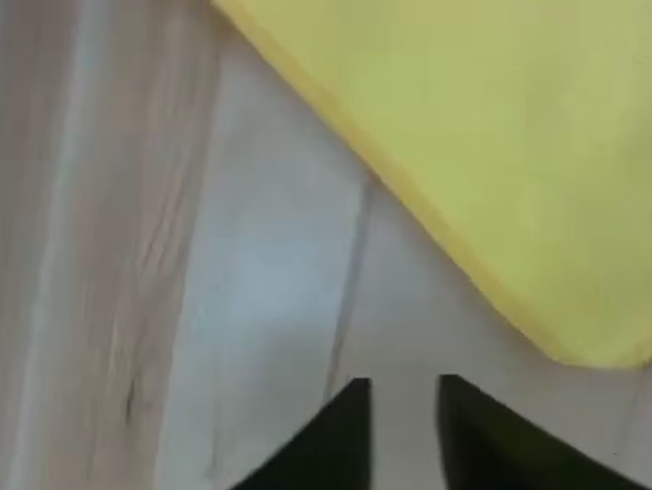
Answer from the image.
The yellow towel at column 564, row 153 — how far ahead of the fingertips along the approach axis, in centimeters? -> 4
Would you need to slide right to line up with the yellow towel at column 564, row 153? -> Yep.
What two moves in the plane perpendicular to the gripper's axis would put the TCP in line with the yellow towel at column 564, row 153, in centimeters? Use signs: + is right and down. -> 4, -5
